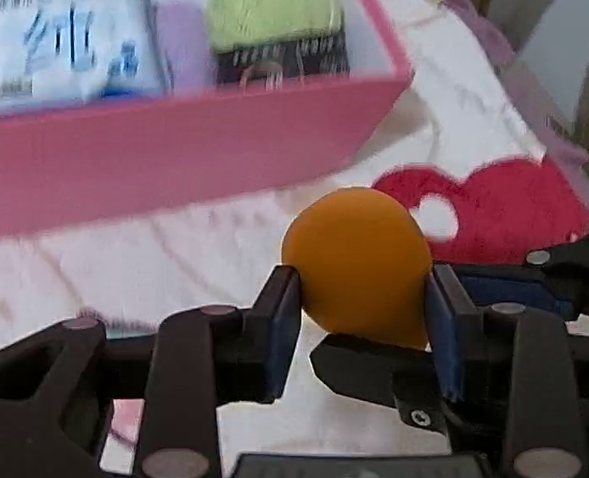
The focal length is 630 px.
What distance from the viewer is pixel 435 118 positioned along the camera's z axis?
1.464ft

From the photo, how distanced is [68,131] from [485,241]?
276 mm

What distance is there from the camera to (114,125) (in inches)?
9.98

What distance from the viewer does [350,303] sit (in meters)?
0.154

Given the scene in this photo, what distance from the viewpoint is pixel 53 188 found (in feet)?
0.927

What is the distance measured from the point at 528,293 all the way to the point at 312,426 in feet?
0.599

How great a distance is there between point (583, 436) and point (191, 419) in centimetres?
4.6

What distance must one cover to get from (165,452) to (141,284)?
0.268m

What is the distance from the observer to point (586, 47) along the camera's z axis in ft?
2.852

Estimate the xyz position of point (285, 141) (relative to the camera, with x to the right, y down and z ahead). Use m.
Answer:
(-0.005, -0.051, 0.328)

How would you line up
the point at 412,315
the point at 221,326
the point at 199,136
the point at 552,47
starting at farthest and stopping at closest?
the point at 552,47 → the point at 199,136 → the point at 412,315 → the point at 221,326

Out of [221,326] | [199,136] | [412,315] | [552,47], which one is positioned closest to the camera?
[221,326]

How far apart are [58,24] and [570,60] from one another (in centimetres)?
83.2

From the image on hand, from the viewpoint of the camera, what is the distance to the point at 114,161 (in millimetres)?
282

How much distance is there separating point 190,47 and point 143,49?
0.133 feet

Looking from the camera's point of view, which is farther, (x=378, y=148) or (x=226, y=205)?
(x=378, y=148)

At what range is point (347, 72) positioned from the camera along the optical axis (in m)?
0.356

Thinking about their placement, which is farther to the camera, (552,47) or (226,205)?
(552,47)

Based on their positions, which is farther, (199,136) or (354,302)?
(199,136)

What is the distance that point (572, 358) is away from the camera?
0.084 metres

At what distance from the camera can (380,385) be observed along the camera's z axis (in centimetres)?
15.3

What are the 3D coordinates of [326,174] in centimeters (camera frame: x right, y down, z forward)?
(2.0, -4.0, 39.1)

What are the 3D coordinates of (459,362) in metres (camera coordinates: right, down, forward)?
(0.028, 0.022, 0.107)
